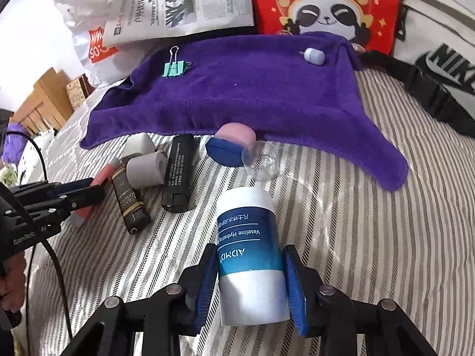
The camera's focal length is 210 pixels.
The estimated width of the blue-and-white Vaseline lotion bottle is 3.0 centimetres.
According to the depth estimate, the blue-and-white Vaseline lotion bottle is 8.7 centimetres from the camera.
